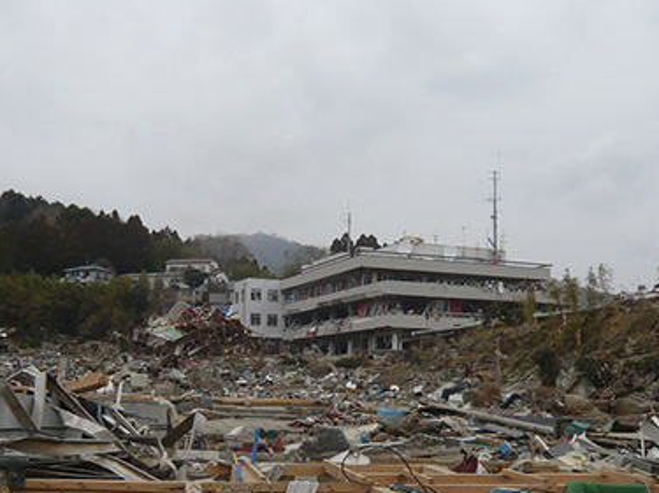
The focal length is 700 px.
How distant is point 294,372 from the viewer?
30.2 meters

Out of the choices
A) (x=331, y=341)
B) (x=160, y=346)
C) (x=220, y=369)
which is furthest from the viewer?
(x=331, y=341)

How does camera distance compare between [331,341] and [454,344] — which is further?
[331,341]

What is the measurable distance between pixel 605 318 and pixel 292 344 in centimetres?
3017

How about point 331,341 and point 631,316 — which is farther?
point 331,341

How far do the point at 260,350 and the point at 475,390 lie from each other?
25.1m

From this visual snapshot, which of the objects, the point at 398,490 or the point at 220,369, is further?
the point at 220,369

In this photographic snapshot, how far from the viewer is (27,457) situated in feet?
18.1

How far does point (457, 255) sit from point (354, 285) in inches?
339

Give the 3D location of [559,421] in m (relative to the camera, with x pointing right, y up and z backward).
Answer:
(4.41, -3.40, -13.53)

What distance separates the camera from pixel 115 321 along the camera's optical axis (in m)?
47.4

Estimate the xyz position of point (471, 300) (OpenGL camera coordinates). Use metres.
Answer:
(8.85, -3.50, -44.34)

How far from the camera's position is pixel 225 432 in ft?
45.4

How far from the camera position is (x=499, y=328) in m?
31.0

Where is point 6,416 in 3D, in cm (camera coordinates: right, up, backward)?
(-351, -185, -721)

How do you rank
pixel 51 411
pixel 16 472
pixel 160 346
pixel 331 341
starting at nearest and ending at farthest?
1. pixel 16 472
2. pixel 51 411
3. pixel 160 346
4. pixel 331 341

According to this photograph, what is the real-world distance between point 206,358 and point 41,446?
99.7 feet

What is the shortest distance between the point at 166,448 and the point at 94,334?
137 feet

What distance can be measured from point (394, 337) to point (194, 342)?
1171 centimetres

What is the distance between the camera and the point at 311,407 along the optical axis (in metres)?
18.7

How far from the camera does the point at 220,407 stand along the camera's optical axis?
1829 cm

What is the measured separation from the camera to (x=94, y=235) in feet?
218

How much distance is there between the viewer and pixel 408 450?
1144 cm
